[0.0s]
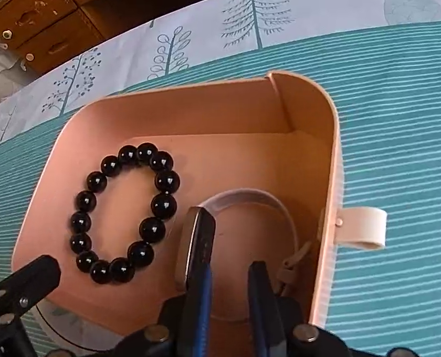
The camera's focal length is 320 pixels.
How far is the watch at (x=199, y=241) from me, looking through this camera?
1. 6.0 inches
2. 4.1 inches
1. 6.0 inches
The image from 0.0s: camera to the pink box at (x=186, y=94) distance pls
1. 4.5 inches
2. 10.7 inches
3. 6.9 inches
3. 6.9 inches
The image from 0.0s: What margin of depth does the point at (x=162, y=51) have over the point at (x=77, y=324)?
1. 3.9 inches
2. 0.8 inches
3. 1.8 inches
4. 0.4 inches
1. 3.9 inches
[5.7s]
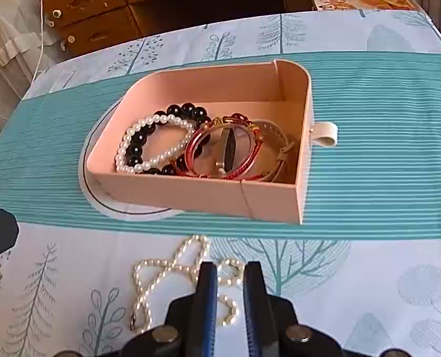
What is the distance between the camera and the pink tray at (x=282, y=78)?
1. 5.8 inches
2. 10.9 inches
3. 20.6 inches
2. 10.9 inches
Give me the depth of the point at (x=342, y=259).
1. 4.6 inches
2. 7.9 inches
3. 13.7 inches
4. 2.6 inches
2. 7.9 inches
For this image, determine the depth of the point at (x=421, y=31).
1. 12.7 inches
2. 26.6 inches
1. 12.7 inches
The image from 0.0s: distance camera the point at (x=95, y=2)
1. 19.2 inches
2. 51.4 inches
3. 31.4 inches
3. 31.4 inches
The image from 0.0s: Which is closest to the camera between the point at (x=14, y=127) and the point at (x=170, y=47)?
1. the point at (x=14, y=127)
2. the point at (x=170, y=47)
2. the point at (x=170, y=47)
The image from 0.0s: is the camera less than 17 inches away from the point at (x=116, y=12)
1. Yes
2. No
2. No
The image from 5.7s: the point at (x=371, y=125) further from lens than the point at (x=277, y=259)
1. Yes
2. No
1. Yes
